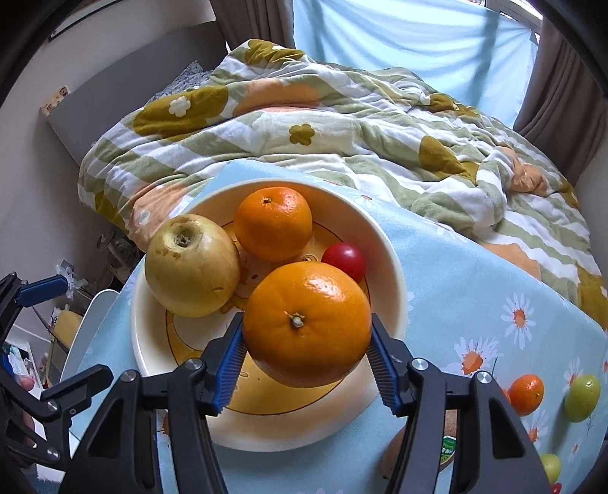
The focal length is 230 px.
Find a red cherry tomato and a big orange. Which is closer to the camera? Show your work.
Red cherry tomato: pixel (345, 256), depth ≈ 15.4 cm
Big orange: pixel (307, 325), depth ≈ 8.3 cm
Compare the depths: 8.3 < 15.4
Closer: big orange
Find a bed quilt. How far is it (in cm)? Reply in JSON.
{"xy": [379, 132], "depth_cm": 50.4}
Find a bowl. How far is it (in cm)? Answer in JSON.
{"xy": [266, 415], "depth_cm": 12.8}
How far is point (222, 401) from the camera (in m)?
0.07
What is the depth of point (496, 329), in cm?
14.6
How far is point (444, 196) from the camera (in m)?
0.36
